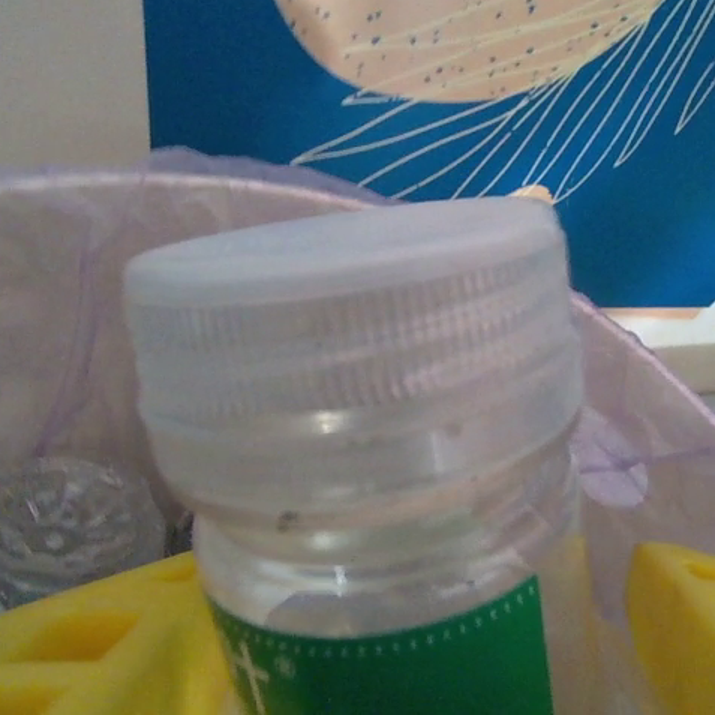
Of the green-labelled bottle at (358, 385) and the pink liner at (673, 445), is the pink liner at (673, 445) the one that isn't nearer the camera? Yes
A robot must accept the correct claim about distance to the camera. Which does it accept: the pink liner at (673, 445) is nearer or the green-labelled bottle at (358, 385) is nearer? The green-labelled bottle is nearer
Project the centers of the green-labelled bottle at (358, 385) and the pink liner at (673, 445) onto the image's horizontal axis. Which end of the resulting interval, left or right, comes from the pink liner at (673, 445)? Right
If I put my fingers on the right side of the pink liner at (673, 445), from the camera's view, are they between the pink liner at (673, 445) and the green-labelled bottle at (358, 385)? No
